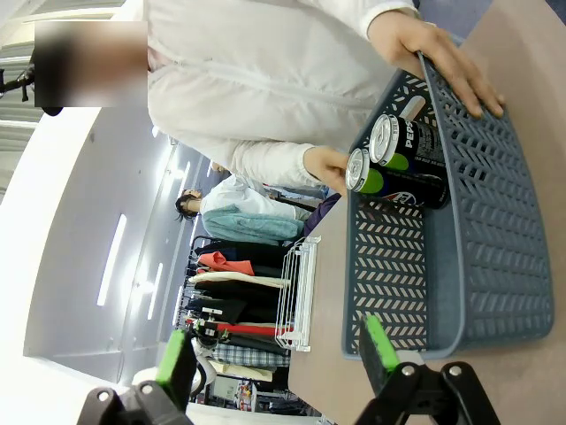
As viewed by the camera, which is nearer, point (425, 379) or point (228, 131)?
point (425, 379)

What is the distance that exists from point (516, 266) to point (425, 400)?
0.692ft

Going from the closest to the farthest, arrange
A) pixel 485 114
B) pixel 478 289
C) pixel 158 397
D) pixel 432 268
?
pixel 158 397
pixel 478 289
pixel 485 114
pixel 432 268

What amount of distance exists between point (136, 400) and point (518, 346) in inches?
14.25

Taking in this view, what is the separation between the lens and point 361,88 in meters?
0.58

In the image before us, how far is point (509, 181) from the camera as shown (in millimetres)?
261

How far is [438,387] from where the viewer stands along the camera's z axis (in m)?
0.09

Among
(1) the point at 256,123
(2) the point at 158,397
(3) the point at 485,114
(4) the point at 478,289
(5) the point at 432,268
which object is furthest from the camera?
(1) the point at 256,123

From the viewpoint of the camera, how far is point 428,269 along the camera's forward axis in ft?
1.47

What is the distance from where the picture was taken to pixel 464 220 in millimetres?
227

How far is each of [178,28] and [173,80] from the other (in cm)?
10.6

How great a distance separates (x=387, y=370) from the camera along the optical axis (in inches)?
4.13

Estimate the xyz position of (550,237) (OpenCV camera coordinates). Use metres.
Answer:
(0.279, 0.016, 0.246)

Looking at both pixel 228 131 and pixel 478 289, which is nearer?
pixel 478 289

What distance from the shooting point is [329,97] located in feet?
1.94

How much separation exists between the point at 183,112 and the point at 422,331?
1.940 ft

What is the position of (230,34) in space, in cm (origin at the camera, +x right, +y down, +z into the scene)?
(-8.7, -34.2, 51.7)

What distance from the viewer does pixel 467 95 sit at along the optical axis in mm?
274

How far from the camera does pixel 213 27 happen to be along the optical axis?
50.8 centimetres

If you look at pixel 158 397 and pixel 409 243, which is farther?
pixel 409 243

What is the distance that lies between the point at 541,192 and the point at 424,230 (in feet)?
0.72

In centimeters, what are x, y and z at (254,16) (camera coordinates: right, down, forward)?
(-4.3, -36.9, 49.7)

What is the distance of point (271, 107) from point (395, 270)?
0.38 m
